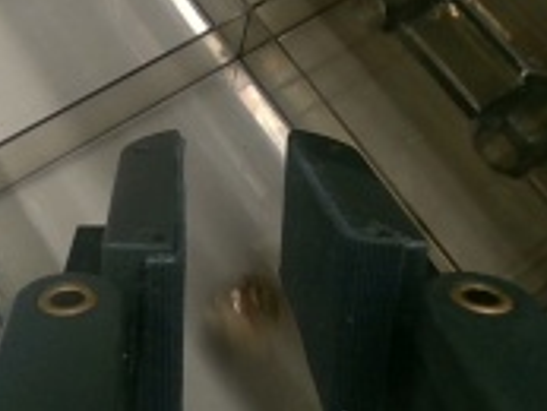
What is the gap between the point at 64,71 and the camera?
13.8 cm

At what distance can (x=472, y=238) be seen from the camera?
0.451 ft

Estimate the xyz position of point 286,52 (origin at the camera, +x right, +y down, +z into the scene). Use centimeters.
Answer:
(0.2, -3.2, 14.5)

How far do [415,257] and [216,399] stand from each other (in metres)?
0.062

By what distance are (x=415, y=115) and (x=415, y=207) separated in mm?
19

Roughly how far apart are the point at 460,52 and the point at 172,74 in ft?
0.211

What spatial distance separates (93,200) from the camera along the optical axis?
5.13 inches

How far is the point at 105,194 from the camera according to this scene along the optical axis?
0.430 ft

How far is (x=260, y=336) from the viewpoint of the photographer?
0.127 meters

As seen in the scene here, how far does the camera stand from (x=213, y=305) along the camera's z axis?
12.8 centimetres

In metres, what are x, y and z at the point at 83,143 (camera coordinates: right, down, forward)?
(-0.038, -0.012, 0.133)

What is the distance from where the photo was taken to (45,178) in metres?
0.130

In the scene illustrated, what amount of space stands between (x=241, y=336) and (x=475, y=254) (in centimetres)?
4.6

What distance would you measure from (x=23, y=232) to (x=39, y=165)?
1.4cm

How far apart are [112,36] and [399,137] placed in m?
0.063

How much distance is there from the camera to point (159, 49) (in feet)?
0.470

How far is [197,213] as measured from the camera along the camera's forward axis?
13.3 cm

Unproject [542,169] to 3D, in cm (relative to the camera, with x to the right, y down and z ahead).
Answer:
(3.7, -0.6, 10.5)
